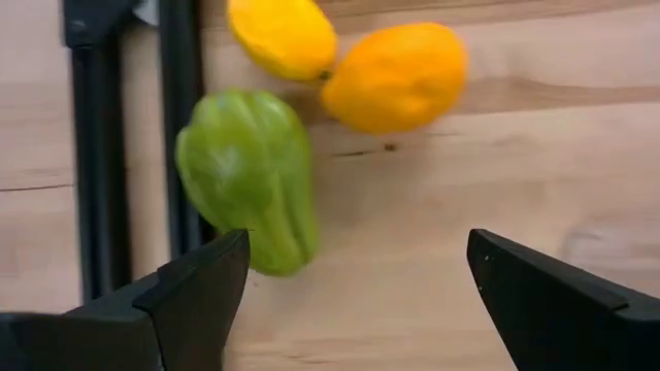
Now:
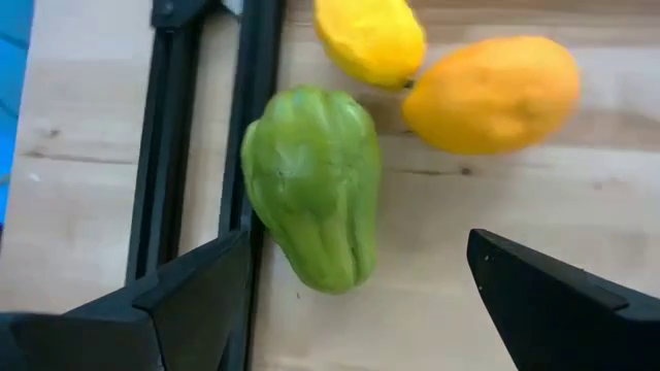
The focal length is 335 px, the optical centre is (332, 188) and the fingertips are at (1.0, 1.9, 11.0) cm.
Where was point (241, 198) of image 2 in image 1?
[185, 202]
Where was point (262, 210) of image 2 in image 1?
[205, 210]
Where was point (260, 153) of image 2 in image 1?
[194, 157]
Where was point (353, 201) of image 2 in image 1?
[287, 190]
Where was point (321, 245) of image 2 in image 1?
[264, 234]
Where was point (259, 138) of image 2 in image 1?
[191, 144]
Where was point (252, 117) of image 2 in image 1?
[181, 125]
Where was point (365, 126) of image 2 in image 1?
[289, 119]
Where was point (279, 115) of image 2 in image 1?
[207, 121]
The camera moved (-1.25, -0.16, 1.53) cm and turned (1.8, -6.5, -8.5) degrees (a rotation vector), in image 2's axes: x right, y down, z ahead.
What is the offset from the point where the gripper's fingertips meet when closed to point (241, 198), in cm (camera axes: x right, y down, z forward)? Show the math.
Match in image 1: (185, 202)
Lens distortion: small
Without the rotation = (185, 202) rotated by (-1.8, 6.5, 8.5) degrees = (227, 193)
Shift in x = 227 - 241 = -14 px
Pixels from centre = 227 - 332 = -105 px
Depth = (focal length × move right - pixels from centre × move ahead) / shift = (335 × (-1.25) - (-105) × 1.53) / (-14) = (-418.75 - (-160.65)) / (-14) = -258.1 / (-14) = 18.4 cm
Right of the camera = (x - centre x) × depth / focal length = (241 - 332) × 18.4 / 335 = -5.0 cm
Down from the camera = (y - centre y) × depth / focal length = (198 - 188) × 18.4 / 335 = 0.5 cm
From the fingertips = (right, down, depth) - fingertips = (-5.0, 0.5, 18.4) - (1.0, 1.9, 11.0) = (-6.0, -1.4, 7.4) cm
Between the fingers? no
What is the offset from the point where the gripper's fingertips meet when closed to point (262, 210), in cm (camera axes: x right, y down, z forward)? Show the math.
Match in image 1: (205, 210)
Lens distortion: small
Without the rotation = (205, 210) rotated by (-1.8, 6.5, 8.5) degrees = (244, 204)
Shift in x = 244 - 262 = -18 px
Pixels from centre = 244 - 332 = -88 px
Depth = (focal length × move right - pixels from centre × move ahead) / shift = (335 × (-1.25) - (-88) × 1.53) / (-18) = (-418.75 - (-134.64)) / (-18) = -284.11 / (-18) = 15.8 cm
Right of the camera = (x - centre x) × depth / focal length = (262 - 332) × 15.8 / 335 = -3.3 cm
Down from the camera = (y - centre y) × depth / focal length = (210 - 188) × 15.8 / 335 = 1.0 cm
From the fingertips = (right, down, depth) - fingertips = (-3.3, 1.0, 15.8) - (1.0, 1.9, 11.0) = (-4.3, -0.9, 4.8) cm
Between the fingers? no
